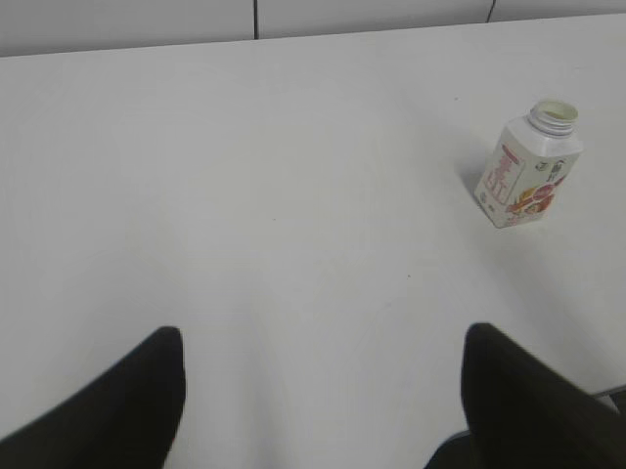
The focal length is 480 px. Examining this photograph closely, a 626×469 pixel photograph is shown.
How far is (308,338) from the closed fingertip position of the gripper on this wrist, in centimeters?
26.5

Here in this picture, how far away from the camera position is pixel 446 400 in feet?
1.150

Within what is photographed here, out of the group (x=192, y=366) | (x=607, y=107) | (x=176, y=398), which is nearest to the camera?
(x=176, y=398)

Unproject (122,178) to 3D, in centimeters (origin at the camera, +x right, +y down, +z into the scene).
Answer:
(-19.3, -4.1, 48.9)

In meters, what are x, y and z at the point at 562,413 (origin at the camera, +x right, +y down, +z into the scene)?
(0.041, 0.032, 0.079)

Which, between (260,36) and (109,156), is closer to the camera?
(109,156)

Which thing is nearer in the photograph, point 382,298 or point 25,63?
point 382,298

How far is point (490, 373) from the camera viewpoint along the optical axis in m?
0.102

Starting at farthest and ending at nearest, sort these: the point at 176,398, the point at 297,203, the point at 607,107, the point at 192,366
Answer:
1. the point at 607,107
2. the point at 297,203
3. the point at 192,366
4. the point at 176,398

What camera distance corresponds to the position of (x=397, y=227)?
461 millimetres

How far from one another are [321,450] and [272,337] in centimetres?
9.0

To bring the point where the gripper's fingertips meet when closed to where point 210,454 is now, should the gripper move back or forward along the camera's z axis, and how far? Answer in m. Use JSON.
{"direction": "forward", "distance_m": 0.199}

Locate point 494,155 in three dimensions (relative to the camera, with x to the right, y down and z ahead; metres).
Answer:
(0.171, -0.059, 0.456)

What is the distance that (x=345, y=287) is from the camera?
411mm

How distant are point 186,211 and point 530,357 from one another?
401 millimetres

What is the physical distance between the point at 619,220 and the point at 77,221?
523 millimetres

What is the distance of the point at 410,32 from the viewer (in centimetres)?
72.1

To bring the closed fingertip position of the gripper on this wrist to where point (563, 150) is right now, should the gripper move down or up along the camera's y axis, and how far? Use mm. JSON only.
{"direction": "up", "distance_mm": 92}

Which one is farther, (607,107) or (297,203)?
(607,107)

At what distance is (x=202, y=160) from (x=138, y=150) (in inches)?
2.79

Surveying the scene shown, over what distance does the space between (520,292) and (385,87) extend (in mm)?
321

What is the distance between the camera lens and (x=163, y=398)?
0.105m

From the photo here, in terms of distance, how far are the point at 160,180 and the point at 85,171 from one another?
0.078 meters

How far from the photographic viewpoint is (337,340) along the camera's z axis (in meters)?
0.378

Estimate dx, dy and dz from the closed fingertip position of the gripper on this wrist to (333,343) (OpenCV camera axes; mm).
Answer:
(13, 62, 256)

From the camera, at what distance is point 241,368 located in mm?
359

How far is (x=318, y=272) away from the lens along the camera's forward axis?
42.1 cm
